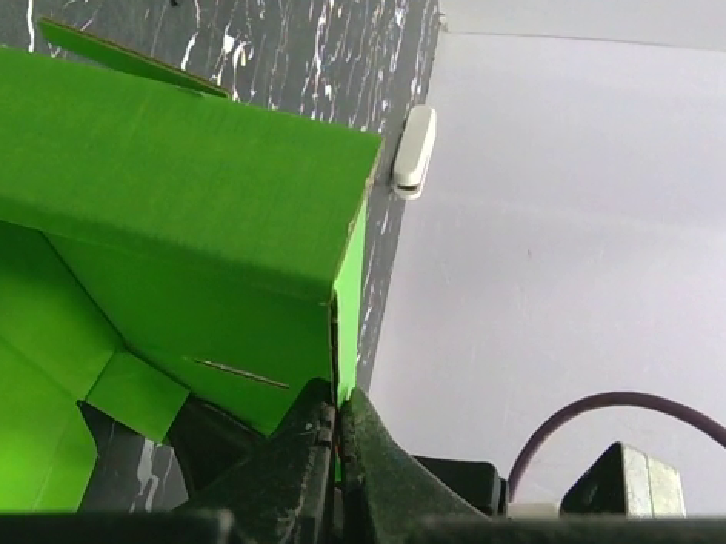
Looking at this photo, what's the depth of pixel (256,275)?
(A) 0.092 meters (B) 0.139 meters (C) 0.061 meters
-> A
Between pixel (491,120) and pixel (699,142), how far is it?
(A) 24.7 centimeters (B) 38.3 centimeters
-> A
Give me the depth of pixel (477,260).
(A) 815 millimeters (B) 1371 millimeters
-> A
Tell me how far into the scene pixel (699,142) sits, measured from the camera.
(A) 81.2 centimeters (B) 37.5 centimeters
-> A
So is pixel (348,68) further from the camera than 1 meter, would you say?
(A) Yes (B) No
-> B
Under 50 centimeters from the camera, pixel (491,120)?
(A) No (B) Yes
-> A
